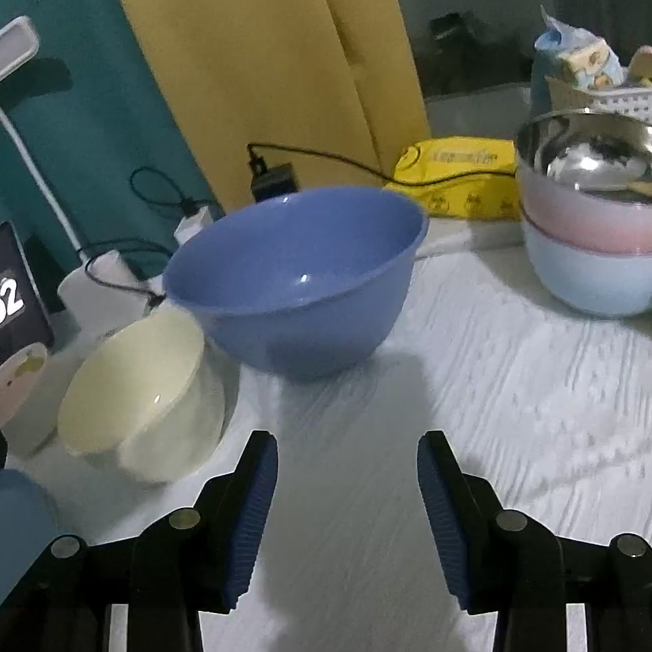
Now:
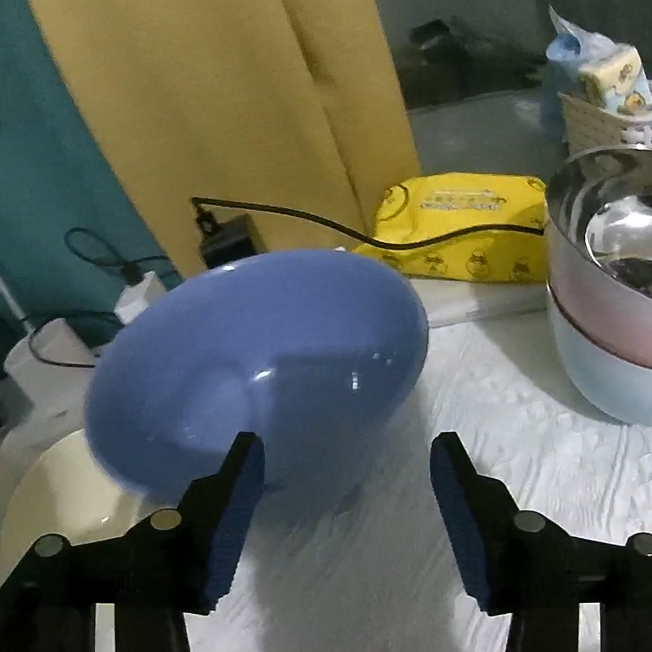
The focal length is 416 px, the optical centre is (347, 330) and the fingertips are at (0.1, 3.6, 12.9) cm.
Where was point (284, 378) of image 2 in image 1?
[313, 283]
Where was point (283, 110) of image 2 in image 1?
[321, 81]
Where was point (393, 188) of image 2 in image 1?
[408, 148]
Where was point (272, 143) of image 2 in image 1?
[311, 108]
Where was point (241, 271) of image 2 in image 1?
[284, 203]
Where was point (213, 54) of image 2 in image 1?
[267, 33]
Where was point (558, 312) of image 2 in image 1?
[527, 223]
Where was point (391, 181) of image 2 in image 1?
[407, 143]
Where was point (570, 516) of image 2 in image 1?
[542, 382]
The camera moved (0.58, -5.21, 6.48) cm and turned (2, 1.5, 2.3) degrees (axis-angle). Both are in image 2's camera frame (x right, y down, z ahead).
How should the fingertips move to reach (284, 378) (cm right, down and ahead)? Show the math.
Same point in image 1: (313, 283)
Lens distortion: small
With the camera's turn undone = (313, 283) rotated by (-2, -1.5, -2.3) degrees = (301, 299)
Shift in y = 299 - 378 = -79 px
Pixels from centre = 299 - 330 = -31 px
Depth = (focal length × move down - pixels from centre × move ahead) / shift = (416 × (-5.21) - (-31) × 6.48) / (-79) = (-2167.36 - (-200.88)) / (-79) = -1966.48 / (-79) = 24.9 cm
Right of the camera = (x - centre x) × depth / focal length = (284 - 347) × 24.9 / 416 = -3.8 cm
Down from the camera = (y - centre y) × depth / focal length = (378 - 330) × 24.9 / 416 = 2.9 cm
Offset = (right, down, depth) - fingertips = (-3.8, 2.9, 24.9) - (0.1, 3.6, 12.9) = (-3.9, -0.7, 12.0) cm
Would closing now pinch that exact spot? no
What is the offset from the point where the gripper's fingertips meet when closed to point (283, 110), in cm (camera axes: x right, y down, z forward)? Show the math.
Same point in image 1: (321, 81)
Lens distortion: too large to triangulate
Estimated depth ≈ 25.2 cm
Right of the camera ≈ -4.4 cm
Down from the camera ≈ -15.0 cm
Offset = (right, down, depth) - fingertips = (-4.4, -15.0, 25.2) - (0.1, 3.6, 12.9) = (-4.5, -18.6, 12.3) cm
Would closing now pinch that exact spot? no
